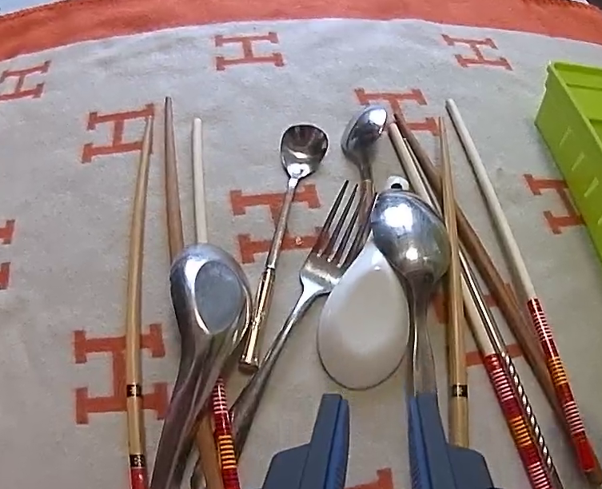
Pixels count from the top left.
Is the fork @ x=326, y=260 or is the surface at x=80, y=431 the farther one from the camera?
the fork @ x=326, y=260
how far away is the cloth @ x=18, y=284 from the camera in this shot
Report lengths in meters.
approximately 0.227 meters
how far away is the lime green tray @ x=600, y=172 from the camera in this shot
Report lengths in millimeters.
approximately 238 millimeters
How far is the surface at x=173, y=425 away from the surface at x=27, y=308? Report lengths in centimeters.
approximately 10.4 centimeters
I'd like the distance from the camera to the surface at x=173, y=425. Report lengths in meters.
approximately 0.183 meters
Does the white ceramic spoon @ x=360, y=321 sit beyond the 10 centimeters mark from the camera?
yes
